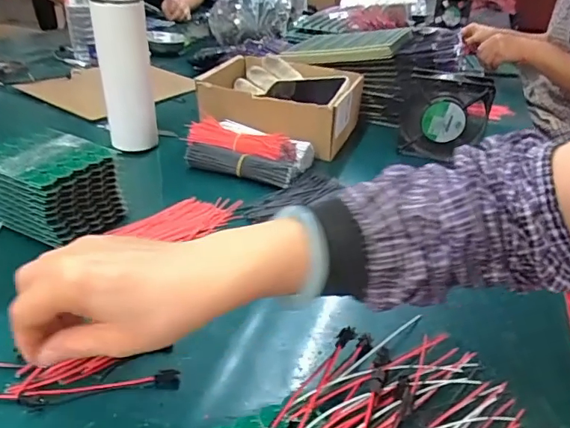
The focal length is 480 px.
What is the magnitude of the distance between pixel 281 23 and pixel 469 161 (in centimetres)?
109.2

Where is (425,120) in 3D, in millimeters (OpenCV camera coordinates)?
(206, -137, 700)

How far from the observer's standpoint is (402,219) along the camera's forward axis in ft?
0.996

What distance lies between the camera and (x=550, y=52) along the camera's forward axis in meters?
1.137

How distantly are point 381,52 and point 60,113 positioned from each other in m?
0.544

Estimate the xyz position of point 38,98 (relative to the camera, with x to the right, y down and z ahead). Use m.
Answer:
(-0.441, -0.206, 0.884)

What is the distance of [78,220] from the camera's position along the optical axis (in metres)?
0.500

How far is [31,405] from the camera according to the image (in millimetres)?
327

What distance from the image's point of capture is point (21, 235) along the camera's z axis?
1.654 ft

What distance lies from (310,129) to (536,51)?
31.38 inches

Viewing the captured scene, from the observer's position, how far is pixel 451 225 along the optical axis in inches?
12.03

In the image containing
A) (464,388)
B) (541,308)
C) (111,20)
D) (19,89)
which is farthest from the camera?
(19,89)

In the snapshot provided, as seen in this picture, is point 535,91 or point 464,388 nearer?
point 464,388

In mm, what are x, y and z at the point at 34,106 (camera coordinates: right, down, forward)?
(-435, -185, 856)

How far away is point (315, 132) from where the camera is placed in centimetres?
67.3

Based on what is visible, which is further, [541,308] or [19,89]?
[19,89]

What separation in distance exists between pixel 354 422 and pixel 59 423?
0.643ft

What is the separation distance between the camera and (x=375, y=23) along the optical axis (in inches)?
56.05

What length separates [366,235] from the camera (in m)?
0.302

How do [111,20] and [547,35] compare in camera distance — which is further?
[547,35]

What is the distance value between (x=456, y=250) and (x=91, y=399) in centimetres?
27.3

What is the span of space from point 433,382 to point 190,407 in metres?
0.176

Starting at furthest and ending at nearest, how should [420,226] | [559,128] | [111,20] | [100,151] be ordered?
[559,128]
[111,20]
[100,151]
[420,226]
